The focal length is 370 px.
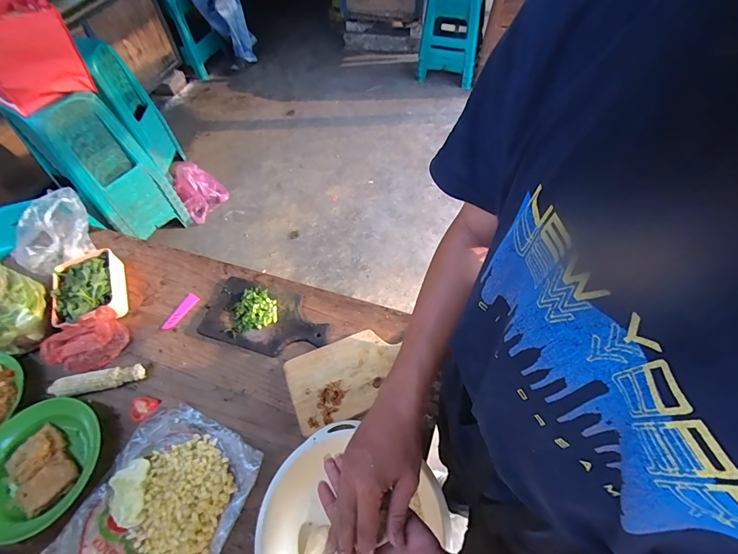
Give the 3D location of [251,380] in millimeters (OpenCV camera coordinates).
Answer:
(-219, 193, 691)

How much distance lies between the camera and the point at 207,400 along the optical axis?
67.8 cm

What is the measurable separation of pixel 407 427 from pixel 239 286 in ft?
1.755

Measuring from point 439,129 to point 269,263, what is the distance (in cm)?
151.7

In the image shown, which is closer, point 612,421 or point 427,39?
point 612,421

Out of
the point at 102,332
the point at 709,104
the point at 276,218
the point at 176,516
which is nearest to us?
the point at 709,104

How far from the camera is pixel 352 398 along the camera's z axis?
0.643 metres

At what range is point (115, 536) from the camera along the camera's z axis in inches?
22.42

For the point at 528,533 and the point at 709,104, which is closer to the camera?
the point at 709,104

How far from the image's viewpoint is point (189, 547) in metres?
0.546

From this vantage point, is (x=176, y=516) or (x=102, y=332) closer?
(x=176, y=516)

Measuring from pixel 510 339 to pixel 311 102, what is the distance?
2738 millimetres

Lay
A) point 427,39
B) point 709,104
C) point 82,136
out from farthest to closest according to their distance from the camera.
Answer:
point 427,39 > point 82,136 > point 709,104

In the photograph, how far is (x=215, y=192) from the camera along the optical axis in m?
2.062

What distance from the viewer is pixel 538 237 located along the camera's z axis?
0.754ft

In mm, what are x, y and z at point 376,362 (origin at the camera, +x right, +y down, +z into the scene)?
(14, 156, 679)

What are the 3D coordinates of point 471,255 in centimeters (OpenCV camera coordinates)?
(12.1, -2.5, 43.7)

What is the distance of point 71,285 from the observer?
776 mm

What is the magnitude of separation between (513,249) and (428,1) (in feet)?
8.999

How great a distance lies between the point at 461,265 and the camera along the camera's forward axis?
0.439 m

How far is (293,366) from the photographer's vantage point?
26.85 inches

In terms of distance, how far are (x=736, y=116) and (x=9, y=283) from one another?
40.46 inches

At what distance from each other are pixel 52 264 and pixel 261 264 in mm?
994
